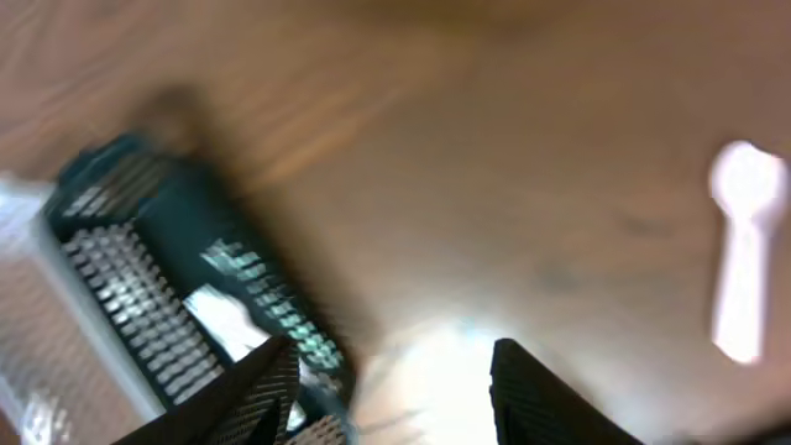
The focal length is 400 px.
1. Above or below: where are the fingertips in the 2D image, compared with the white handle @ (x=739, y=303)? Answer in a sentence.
In the 2D image, the fingertips are below the white handle @ (x=739, y=303).
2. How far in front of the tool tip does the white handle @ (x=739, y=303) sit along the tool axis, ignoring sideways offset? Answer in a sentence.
The along-axis distance from the fingertips to the white handle @ (x=739, y=303) works out to 0.187 meters.
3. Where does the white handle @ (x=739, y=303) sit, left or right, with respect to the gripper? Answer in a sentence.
Horizontally, the white handle @ (x=739, y=303) is offset from the gripper to the right.
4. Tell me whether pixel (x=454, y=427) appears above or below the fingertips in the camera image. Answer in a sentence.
In the camera image, pixel (x=454, y=427) is below the fingertips.
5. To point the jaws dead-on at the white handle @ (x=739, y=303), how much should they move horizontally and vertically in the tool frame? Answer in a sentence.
The in-plane displacement from the gripper axis to the white handle @ (x=739, y=303) amounts to 0.272 meters to the right and 0.117 meters down.
